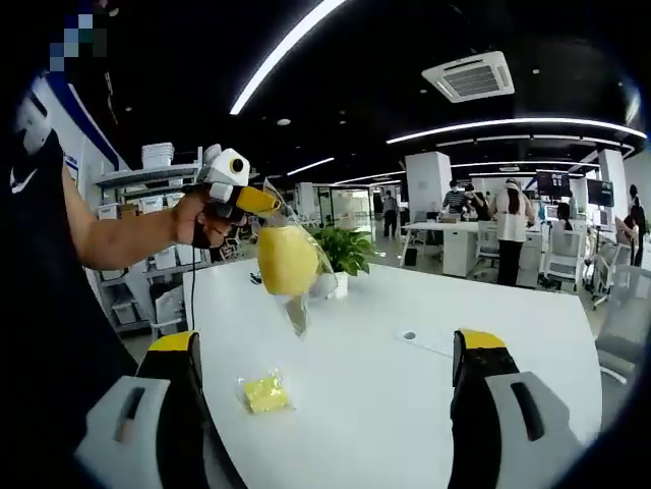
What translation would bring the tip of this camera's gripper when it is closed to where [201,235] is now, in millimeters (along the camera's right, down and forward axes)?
(-210, -62, 172)

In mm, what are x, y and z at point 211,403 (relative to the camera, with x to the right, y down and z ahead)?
(-277, 390, 342)

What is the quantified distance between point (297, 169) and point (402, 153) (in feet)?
10.032

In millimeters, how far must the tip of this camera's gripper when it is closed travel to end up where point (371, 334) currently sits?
586

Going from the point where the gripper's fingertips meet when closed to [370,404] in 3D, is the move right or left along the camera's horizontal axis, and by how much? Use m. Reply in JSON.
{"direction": "right", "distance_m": 0.083}

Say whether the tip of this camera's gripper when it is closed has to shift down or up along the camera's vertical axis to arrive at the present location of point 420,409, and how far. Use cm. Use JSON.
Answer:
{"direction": "down", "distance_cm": 29.8}

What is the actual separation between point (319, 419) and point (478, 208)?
403.9 cm

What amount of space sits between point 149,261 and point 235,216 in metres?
2.581

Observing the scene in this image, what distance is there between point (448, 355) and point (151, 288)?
5.975 feet

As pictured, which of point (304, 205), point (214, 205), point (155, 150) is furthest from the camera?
point (304, 205)

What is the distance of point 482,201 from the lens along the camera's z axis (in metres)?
3.081

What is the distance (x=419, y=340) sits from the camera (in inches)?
22.07

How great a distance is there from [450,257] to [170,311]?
3.376 metres

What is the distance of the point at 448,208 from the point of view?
12.630 ft

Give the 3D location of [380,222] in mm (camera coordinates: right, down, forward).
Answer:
(1632, -535, 6360)

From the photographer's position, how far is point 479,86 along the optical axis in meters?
1.383

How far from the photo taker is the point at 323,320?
76.3 centimetres

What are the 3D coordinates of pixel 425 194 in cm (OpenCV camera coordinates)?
(266.8, -124.9, 528.9)

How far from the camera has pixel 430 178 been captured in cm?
512.1

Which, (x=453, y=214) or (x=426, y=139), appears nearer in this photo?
(x=453, y=214)

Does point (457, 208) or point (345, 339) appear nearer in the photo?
point (345, 339)

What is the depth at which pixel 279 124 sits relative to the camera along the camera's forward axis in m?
3.332

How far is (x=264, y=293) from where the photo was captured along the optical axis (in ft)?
3.504

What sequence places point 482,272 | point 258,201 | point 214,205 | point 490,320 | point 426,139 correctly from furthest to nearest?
point 426,139 → point 482,272 → point 490,320 → point 214,205 → point 258,201

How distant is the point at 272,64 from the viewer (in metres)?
1.497

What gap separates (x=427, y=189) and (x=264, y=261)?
5901 millimetres

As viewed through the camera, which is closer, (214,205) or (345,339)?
(214,205)
